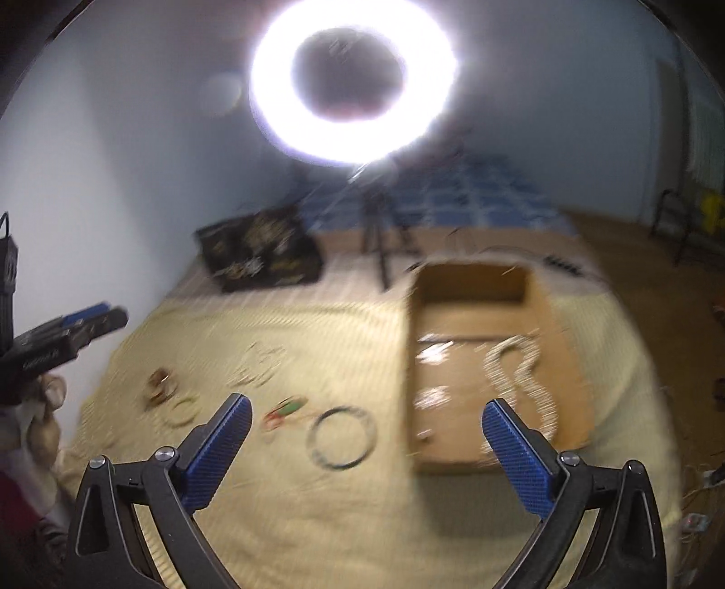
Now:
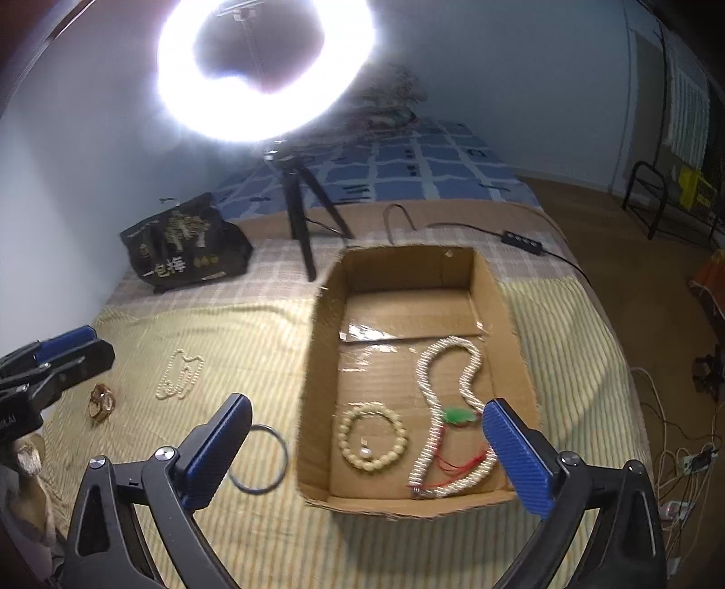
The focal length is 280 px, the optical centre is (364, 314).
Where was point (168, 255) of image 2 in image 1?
[244, 257]
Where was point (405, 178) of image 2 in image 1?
[458, 206]
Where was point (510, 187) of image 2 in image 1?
[550, 218]
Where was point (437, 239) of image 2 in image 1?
[497, 260]
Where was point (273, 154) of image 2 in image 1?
[355, 179]
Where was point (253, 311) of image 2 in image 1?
[334, 312]
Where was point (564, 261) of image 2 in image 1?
[599, 281]
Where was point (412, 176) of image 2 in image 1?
[464, 205]
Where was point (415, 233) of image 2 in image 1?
[477, 254]
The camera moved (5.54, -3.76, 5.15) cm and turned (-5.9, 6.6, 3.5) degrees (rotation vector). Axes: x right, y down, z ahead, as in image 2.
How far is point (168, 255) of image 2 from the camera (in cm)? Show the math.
Same point in image 1: (244, 257)
Lens distortion: too large to triangulate
Depth ≈ 39.0 cm
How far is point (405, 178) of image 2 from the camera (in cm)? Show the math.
Same point in image 1: (458, 206)
Lens distortion: too large to triangulate
Depth ≈ 64.9 cm
